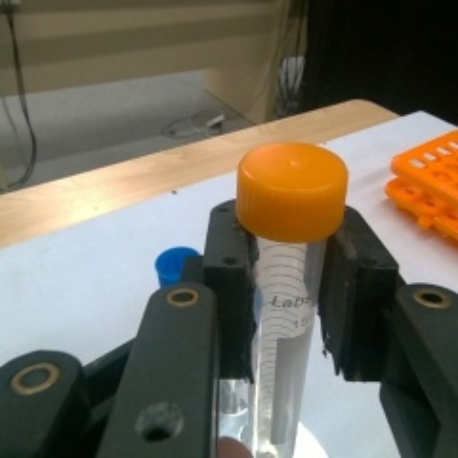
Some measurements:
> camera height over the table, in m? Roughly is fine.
It's 0.22 metres up.
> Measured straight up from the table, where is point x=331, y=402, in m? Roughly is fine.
It's 0.00 metres up.
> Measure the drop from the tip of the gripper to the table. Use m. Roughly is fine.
The drop is 0.15 metres.
